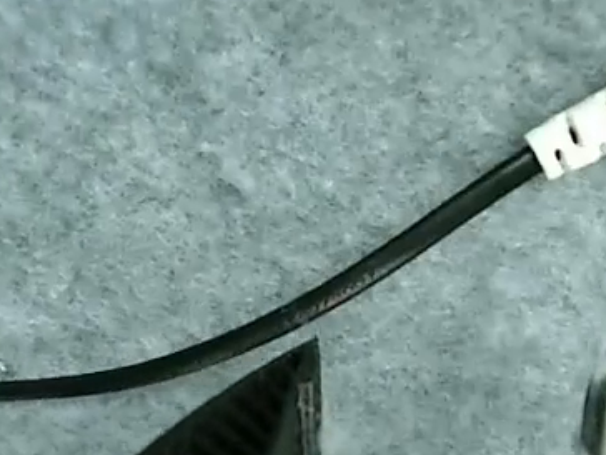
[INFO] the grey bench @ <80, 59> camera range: 0.136 metres.
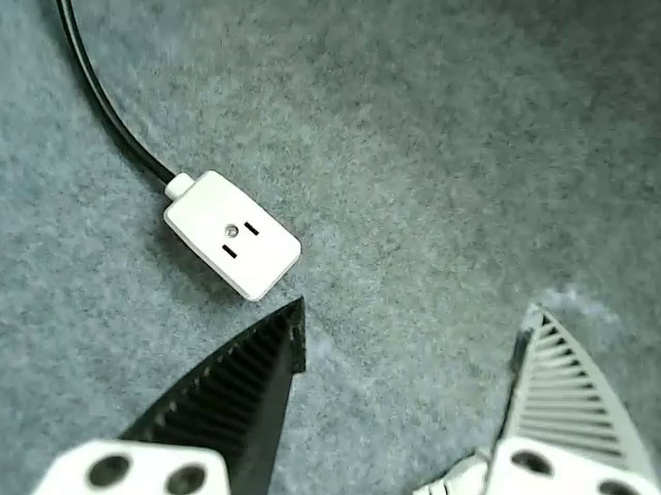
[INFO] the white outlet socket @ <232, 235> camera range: 0.182 metres.
